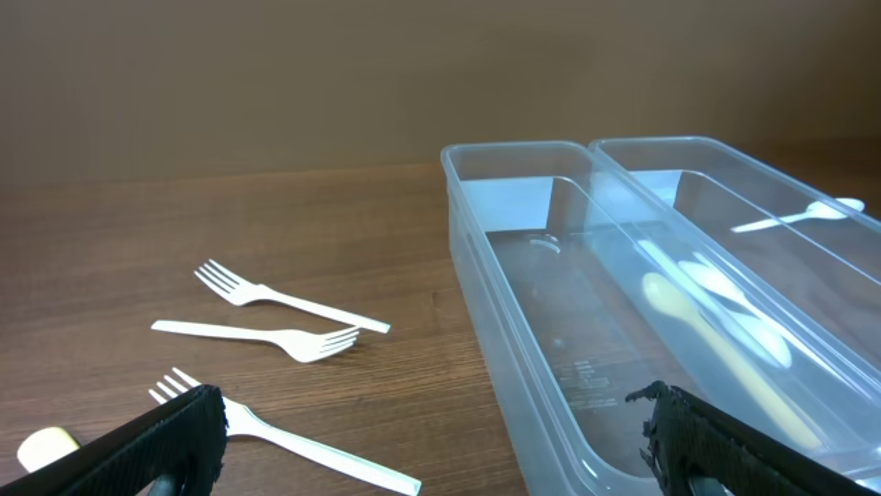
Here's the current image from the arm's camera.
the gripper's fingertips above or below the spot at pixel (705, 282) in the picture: below
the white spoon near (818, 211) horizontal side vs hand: right
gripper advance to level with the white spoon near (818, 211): 0.23 m
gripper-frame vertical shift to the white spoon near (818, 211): 0.05 m down
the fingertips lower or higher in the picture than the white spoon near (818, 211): lower
